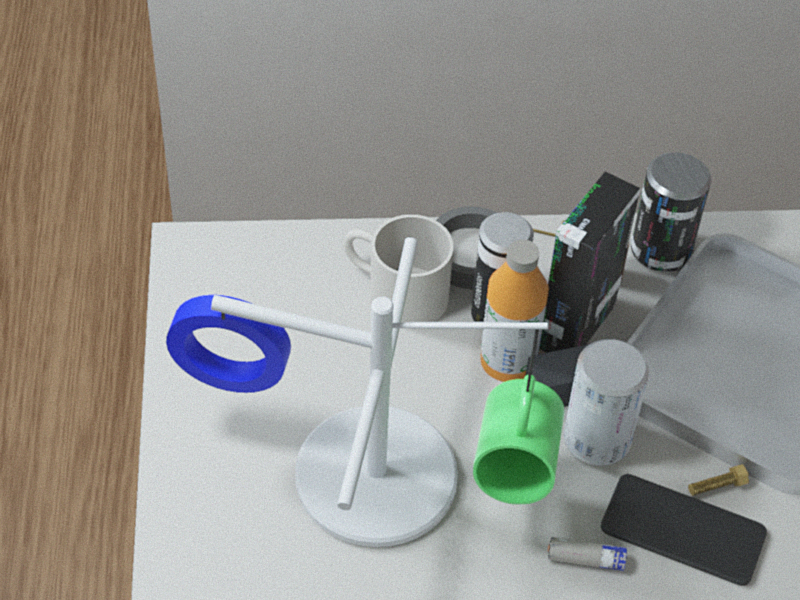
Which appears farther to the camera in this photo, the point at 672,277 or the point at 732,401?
the point at 672,277

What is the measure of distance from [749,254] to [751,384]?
0.169 meters

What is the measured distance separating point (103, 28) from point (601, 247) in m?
1.764

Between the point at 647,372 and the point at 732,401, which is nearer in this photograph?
the point at 647,372

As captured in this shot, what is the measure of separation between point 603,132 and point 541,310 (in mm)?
571

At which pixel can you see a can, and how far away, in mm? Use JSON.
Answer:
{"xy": [605, 401], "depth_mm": 1466}

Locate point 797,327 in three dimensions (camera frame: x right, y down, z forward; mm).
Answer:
(412, 29, 1663)

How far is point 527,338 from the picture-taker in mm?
1558

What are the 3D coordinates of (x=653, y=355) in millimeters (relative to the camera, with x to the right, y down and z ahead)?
(258, 56, 1634)

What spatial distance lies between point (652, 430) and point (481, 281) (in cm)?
22.3

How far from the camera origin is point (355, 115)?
2.001m

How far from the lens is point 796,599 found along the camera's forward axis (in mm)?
1466

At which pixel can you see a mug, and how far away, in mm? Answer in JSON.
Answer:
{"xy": [429, 256], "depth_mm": 1674}

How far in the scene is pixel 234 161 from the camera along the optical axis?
2052 mm

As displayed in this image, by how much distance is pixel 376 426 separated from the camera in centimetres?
145.1

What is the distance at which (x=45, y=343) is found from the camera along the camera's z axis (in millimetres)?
2564

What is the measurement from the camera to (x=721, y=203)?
2.167 meters

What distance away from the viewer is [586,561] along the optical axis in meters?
1.469

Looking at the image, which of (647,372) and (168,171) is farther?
(168,171)
